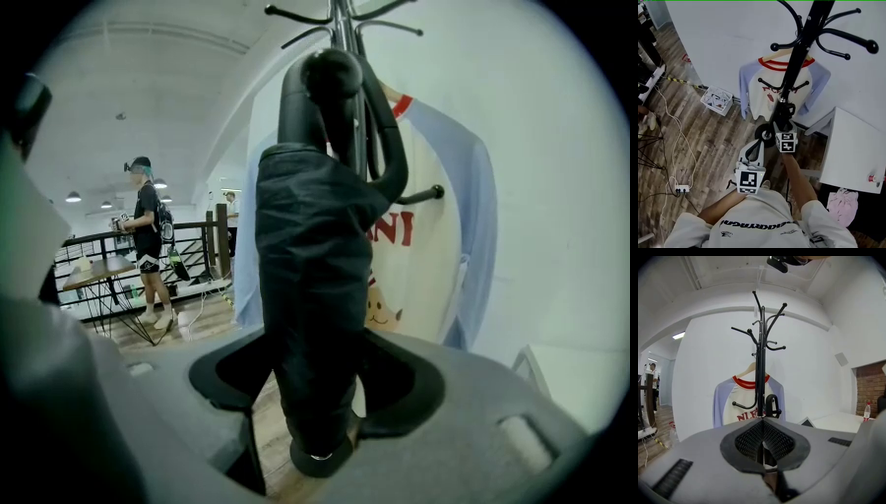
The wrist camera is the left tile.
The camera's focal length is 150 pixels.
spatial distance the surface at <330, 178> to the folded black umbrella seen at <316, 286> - 55 millimetres
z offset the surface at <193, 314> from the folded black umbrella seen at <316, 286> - 1359 millimetres
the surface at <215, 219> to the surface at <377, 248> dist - 2488 millimetres
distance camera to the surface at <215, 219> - 2026 millimetres
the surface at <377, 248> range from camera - 214 millimetres
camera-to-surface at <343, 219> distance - 72 millimetres
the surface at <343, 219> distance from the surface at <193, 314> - 2174 millimetres
